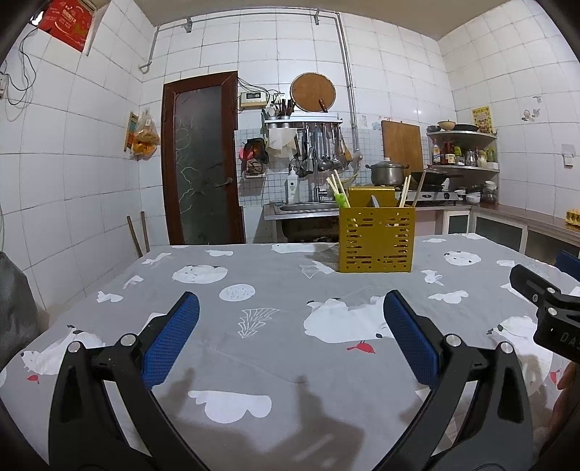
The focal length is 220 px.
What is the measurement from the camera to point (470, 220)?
4.219ft

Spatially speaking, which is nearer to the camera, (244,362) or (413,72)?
(244,362)

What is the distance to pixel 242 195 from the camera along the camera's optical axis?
166.6 centimetres

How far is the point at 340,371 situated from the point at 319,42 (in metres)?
2.200

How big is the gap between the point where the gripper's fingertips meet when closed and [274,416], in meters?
0.119

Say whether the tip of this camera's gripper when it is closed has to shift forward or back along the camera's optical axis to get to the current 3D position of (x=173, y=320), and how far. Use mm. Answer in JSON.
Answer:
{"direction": "back", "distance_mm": 51}

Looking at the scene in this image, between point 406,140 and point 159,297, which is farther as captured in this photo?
point 406,140

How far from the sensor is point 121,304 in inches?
11.33

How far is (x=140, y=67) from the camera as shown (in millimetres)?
1224

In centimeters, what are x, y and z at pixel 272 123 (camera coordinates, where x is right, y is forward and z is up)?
(-13.1, 149.0, 77.9)

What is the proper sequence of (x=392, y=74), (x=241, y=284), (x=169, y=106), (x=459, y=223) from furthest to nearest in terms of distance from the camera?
(x=392, y=74)
(x=169, y=106)
(x=459, y=223)
(x=241, y=284)

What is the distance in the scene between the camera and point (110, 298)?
0.297 m

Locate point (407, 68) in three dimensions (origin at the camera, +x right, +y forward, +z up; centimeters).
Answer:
(117.2, 155.6, 161.4)

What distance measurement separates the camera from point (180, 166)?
62.11 inches

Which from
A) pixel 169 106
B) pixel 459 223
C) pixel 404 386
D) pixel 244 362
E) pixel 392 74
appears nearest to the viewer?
pixel 404 386

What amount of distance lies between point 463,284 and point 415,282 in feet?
0.318

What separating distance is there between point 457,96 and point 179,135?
9.179 ft

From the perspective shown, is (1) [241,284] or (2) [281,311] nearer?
(2) [281,311]

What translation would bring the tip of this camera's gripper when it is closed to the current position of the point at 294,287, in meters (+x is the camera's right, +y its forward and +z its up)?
(0.008, 0.245, -0.063)

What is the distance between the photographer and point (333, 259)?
0.489m

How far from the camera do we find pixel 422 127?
1.697 meters

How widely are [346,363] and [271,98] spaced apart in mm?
1748

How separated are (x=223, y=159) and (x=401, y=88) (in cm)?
173.9

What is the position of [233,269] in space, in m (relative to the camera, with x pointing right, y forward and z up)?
(-0.120, 0.461, -0.081)

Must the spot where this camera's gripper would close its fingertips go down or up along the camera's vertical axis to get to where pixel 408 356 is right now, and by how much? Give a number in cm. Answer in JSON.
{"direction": "down", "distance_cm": 1.7}

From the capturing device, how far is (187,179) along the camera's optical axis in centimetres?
160.8

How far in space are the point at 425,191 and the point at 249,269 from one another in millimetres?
1415
